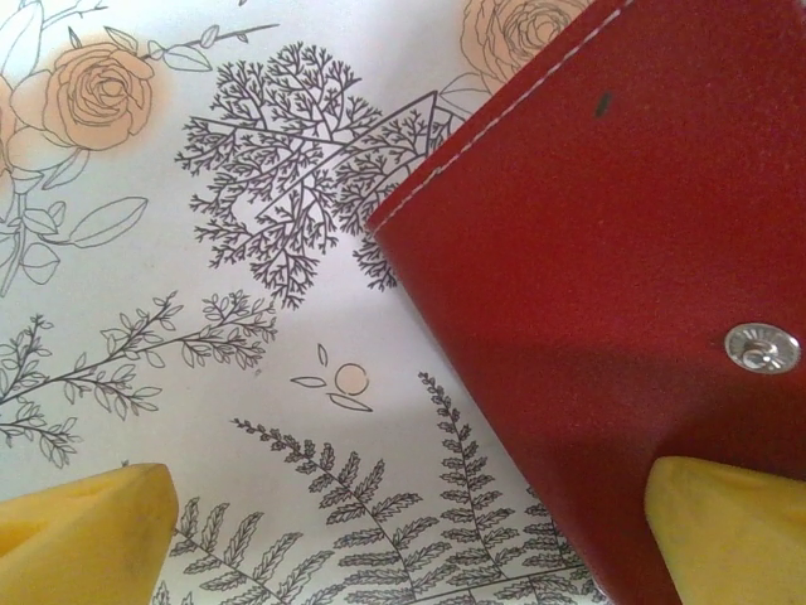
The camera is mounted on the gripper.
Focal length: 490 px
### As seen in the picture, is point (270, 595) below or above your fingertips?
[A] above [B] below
B

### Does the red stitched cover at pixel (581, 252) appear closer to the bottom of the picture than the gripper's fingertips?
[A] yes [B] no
B

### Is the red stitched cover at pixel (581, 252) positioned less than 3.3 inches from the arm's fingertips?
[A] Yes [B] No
A

